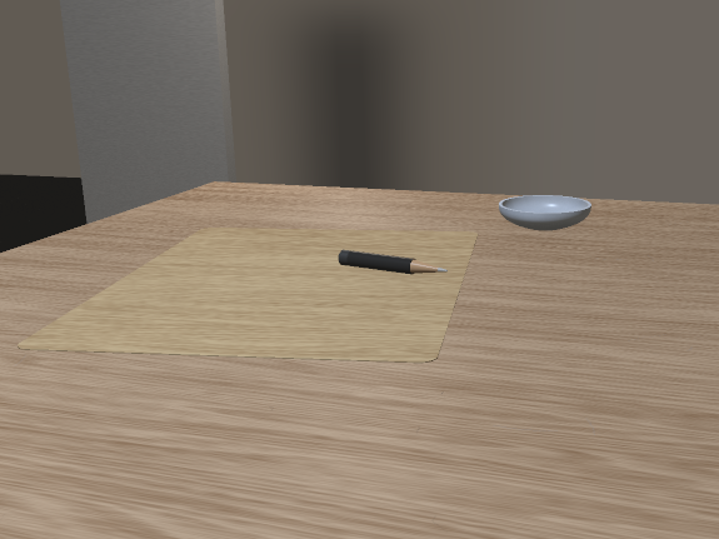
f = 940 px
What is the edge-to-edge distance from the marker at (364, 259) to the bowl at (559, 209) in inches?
6 inches

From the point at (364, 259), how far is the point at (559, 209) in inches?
10 inches

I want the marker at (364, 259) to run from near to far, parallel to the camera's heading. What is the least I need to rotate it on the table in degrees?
57°

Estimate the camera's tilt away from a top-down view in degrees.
75°

